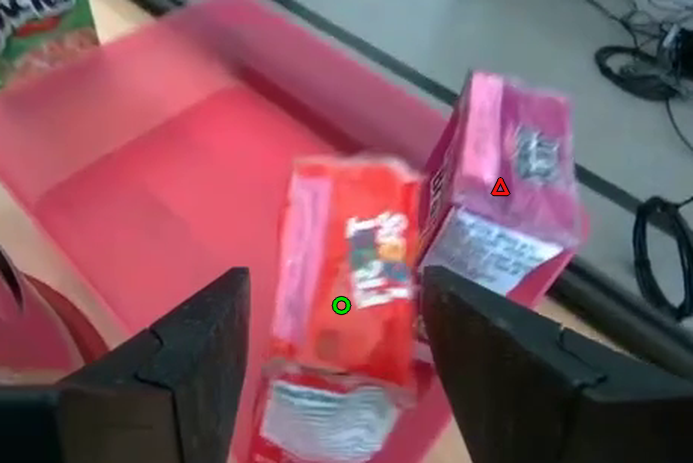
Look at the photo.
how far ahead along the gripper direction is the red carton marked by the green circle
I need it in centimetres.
1.1cm
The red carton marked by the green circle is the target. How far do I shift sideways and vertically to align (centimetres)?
0.3cm to the right, then 1.1cm down
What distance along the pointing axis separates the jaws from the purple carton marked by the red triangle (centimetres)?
4.6cm
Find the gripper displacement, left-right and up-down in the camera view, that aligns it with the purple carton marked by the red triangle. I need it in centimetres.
5.5cm to the right, then 0.8cm up
